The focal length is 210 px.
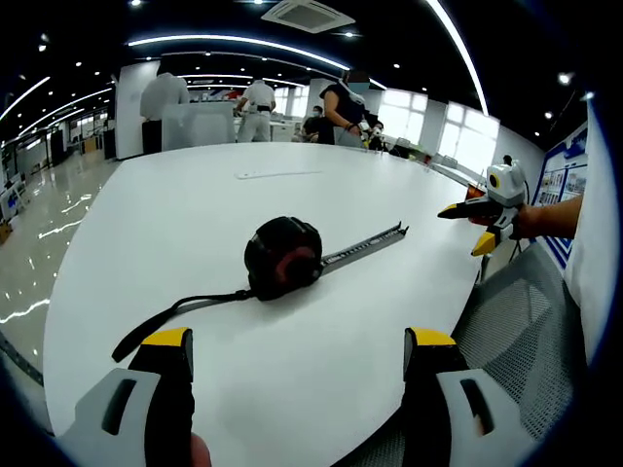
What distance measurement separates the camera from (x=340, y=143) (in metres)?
1.46

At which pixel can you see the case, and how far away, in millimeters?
[283, 255], 193 millimeters

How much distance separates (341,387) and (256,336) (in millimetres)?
96

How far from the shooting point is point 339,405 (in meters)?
0.13

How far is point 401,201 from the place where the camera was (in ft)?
1.94

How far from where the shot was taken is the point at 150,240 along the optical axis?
26.6 centimetres

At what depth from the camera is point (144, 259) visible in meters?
0.23

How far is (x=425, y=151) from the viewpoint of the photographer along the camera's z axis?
4.49m

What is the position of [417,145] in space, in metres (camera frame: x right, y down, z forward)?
(3.026, -2.540, 4.657)

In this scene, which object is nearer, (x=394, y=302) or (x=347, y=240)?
(x=394, y=302)

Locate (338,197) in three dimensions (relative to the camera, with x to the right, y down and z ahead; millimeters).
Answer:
(81, -103, 520)

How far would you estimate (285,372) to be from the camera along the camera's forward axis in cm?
15.7

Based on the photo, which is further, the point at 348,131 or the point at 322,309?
the point at 348,131

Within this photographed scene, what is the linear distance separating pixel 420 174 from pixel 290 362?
1.38 meters

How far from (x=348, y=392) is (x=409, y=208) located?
54.0 centimetres

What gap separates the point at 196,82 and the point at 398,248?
291.88 inches

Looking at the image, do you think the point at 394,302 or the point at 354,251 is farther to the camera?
the point at 354,251

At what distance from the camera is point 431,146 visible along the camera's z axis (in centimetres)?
453.8
